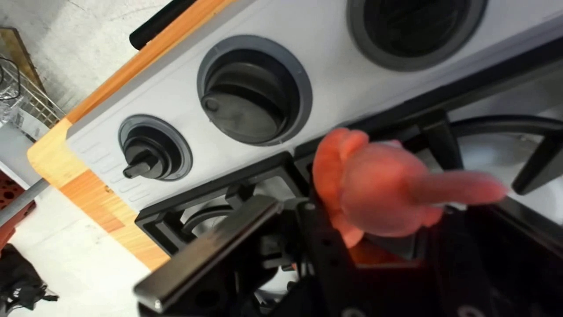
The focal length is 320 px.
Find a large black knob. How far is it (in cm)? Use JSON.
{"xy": [246, 105], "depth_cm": 14.4}
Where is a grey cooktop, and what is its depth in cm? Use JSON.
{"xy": [330, 88], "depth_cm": 15.0}
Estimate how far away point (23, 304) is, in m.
1.691
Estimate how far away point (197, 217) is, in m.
0.208
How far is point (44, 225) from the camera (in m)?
1.381
